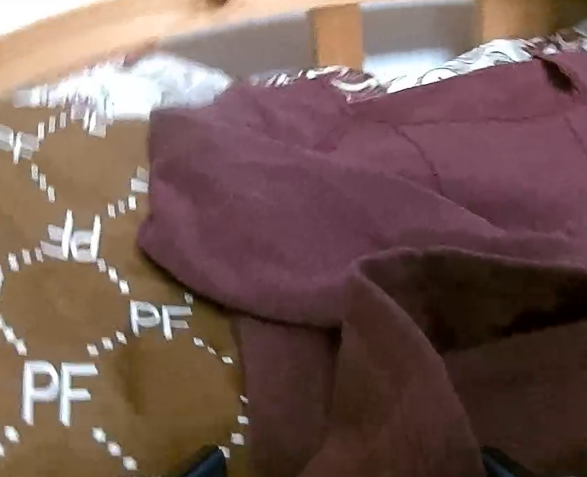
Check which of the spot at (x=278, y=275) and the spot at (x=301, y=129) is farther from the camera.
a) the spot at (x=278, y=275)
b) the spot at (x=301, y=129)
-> b
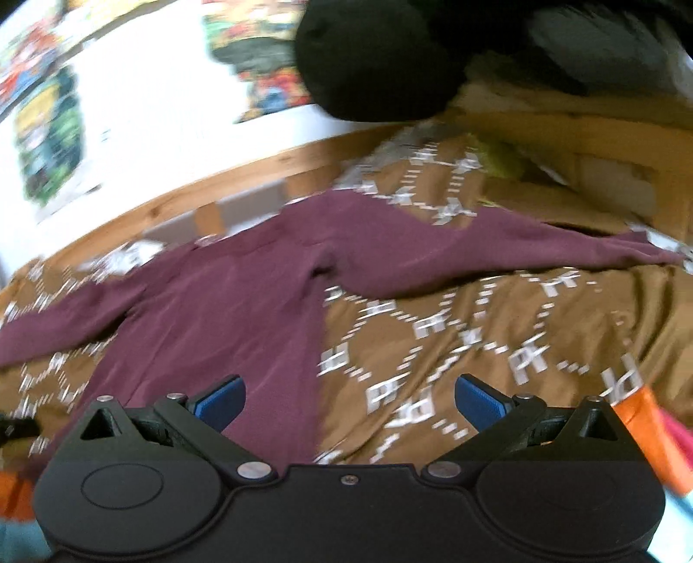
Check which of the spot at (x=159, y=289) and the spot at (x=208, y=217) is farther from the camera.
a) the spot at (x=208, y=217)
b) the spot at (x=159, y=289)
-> a
